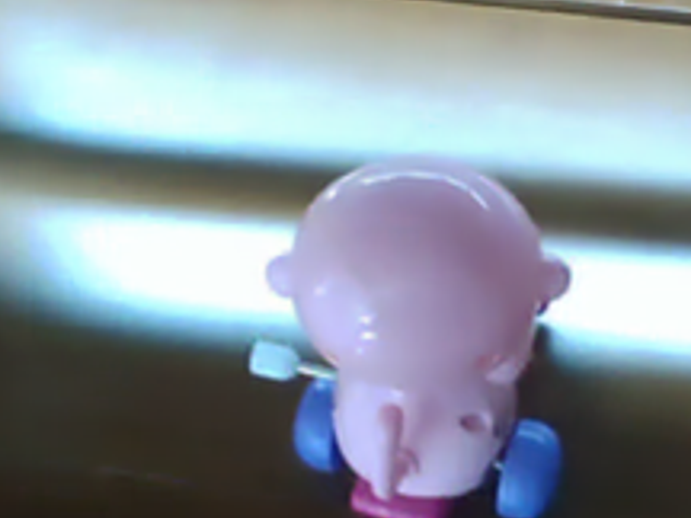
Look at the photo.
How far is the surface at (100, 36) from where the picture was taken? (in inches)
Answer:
approximately 16.3in
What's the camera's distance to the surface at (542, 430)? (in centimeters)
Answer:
approximately 31.8cm
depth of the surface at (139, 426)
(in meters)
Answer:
approximately 0.353m
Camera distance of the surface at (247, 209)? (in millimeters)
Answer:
approximately 380mm
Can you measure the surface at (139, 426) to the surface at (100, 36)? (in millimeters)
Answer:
approximately 121mm
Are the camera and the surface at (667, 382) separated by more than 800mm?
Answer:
no
